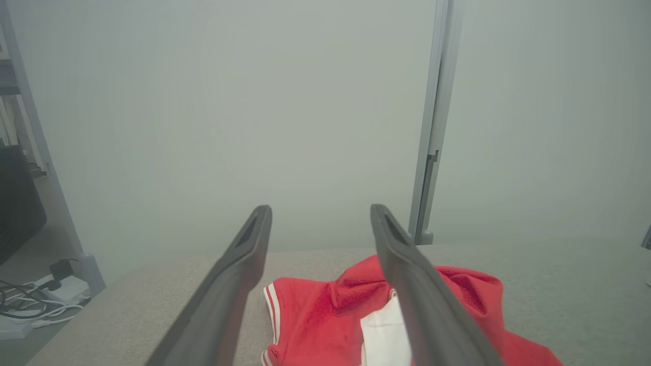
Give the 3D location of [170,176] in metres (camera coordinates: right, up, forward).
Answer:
(-0.408, 0.050, 0.649)

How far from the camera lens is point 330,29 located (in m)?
0.580

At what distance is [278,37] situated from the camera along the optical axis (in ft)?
1.881

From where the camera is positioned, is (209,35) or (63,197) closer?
(209,35)

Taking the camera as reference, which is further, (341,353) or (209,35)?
(209,35)

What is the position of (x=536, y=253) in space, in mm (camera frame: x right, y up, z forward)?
(403, -112, 463)

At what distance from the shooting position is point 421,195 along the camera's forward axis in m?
0.772

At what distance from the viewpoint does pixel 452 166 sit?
743mm

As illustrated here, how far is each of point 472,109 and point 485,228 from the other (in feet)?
1.317

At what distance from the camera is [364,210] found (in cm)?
75.4

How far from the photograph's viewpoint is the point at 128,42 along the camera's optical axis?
53.4cm

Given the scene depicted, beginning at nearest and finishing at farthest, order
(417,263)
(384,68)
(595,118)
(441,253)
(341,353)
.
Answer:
(417,263)
(341,353)
(441,253)
(384,68)
(595,118)

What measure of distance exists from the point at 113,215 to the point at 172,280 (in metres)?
0.432

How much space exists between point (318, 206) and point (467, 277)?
516mm

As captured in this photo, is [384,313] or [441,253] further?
[441,253]

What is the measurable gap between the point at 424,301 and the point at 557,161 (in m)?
1.001

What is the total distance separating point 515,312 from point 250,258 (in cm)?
38.6

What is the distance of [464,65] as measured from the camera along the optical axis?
64.4cm

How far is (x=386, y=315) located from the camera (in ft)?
0.750

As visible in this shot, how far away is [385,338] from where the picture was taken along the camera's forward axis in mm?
214

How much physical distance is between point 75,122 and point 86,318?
0.500 meters

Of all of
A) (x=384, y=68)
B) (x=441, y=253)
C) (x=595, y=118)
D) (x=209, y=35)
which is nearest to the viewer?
(x=441, y=253)

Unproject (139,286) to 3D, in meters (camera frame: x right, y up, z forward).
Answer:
(-0.300, -0.148, 0.392)
